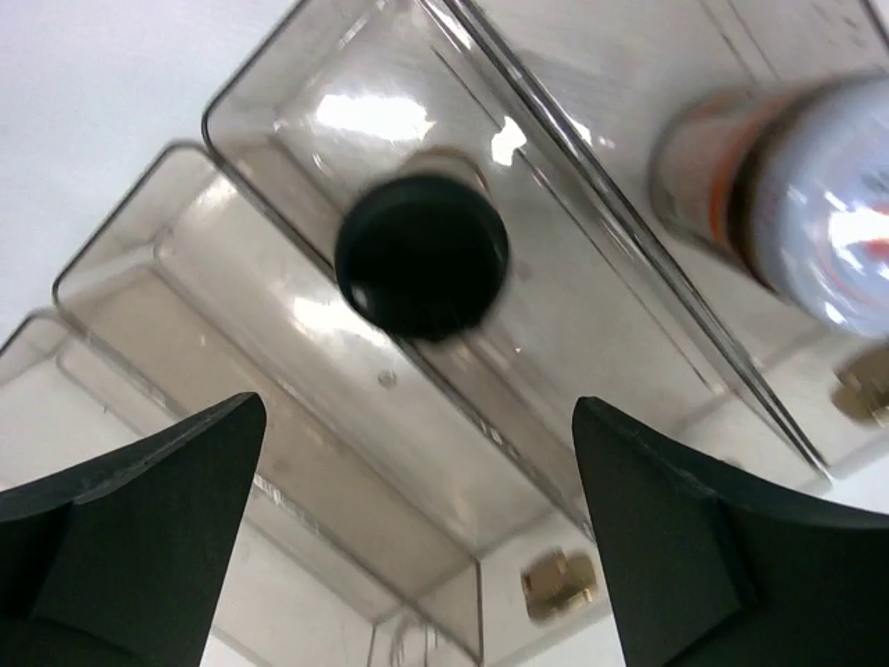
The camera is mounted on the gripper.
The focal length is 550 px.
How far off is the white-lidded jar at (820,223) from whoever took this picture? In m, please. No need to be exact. 0.12 metres
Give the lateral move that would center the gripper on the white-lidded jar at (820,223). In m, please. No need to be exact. 0.09 metres right
